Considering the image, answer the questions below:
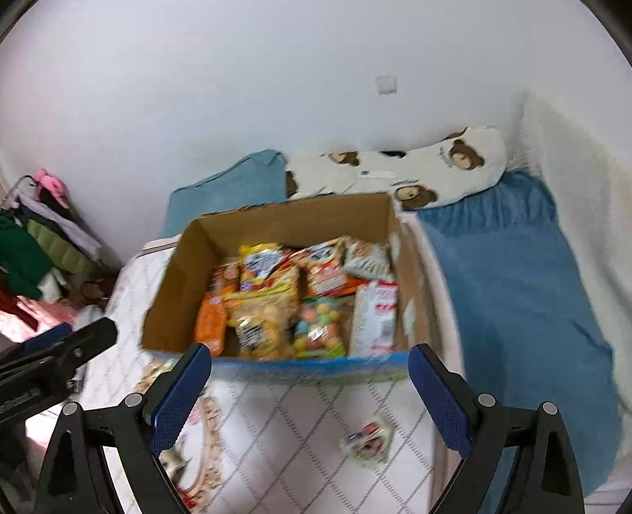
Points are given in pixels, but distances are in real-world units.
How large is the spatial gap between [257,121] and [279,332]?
3.415 ft

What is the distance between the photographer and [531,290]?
63.0 centimetres

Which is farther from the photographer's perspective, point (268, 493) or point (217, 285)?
point (217, 285)

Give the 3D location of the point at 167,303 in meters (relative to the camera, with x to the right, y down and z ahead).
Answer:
(-0.217, 0.065, 0.329)

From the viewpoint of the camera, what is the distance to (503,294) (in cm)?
65.9

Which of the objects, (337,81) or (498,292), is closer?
(498,292)

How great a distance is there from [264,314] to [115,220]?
183.0cm

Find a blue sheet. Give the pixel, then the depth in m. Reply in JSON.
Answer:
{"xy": [518, 282], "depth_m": 0.661}

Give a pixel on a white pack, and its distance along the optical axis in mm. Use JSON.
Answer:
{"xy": [374, 319], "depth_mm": 341}

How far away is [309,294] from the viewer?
0.390 meters

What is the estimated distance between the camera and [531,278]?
2.140ft

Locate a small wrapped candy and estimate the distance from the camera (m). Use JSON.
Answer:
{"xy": [369, 442], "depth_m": 0.260}

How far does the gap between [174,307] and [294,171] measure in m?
0.923

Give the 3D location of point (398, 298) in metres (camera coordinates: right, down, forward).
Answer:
(0.119, 0.059, 0.355)

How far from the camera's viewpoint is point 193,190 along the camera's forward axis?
1254 millimetres

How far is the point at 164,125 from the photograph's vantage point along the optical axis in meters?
1.002

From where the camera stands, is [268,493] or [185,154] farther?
[185,154]

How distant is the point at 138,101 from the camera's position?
86.9cm

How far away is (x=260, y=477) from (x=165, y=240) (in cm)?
56.5

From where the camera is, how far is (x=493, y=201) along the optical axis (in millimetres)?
877
